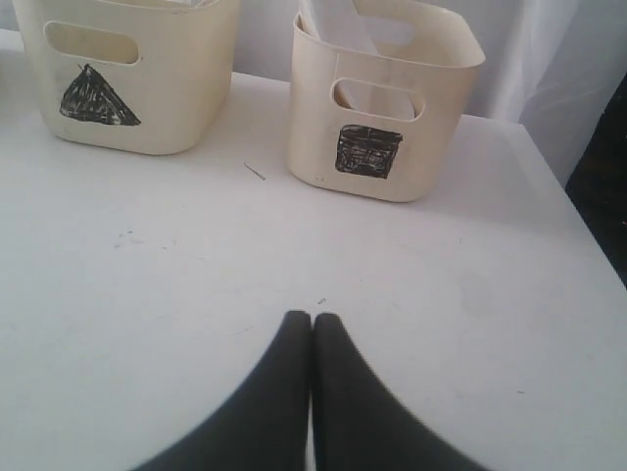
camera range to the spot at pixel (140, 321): 310 mm
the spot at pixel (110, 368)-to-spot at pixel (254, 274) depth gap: 76 mm
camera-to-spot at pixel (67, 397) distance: 263 mm
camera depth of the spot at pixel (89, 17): 380 mm
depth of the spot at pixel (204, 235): 384 mm
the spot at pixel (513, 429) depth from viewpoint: 284 mm
